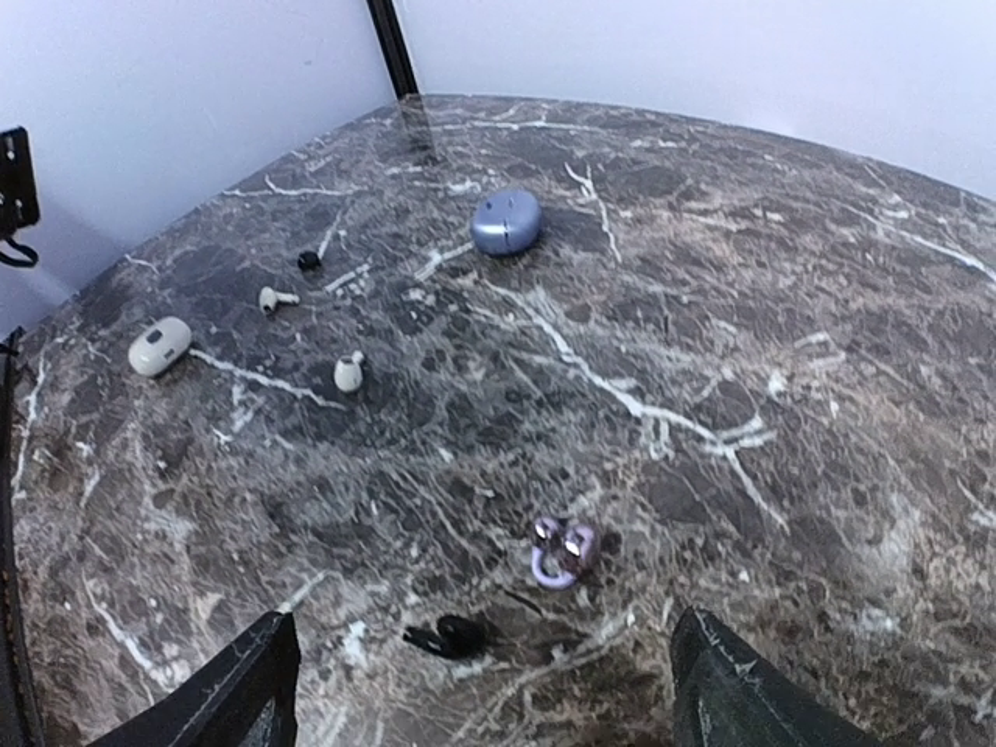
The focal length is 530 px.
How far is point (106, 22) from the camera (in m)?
0.47
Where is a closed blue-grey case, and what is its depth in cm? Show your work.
Location: (508, 221)
Edges: (472, 222), (540, 222)
Size in the image = 540 - 472 = 68 px
True size ≈ 4.5 cm
Distance = focal length × true size / size in the image = 530 × 4.5 / 68 = 35.1 cm
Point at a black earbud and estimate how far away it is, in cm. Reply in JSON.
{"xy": [445, 635], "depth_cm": 17.2}
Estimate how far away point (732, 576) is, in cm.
16.9
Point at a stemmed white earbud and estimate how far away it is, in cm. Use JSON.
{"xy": [277, 298], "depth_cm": 37.5}
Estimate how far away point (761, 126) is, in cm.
46.0
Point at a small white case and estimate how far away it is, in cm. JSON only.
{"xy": [161, 346], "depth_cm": 34.2}
